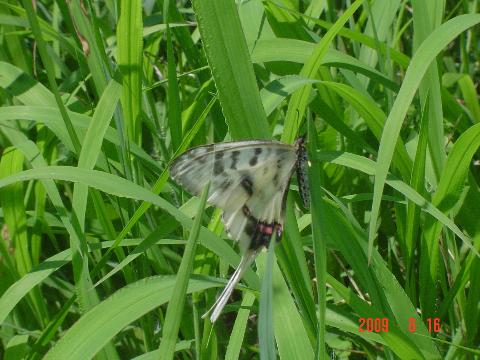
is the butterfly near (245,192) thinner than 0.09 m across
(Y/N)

Y

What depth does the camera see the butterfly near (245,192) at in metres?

Somewhere near 0.124 m.

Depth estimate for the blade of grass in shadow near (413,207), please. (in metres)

Somewhere near 0.131 m.

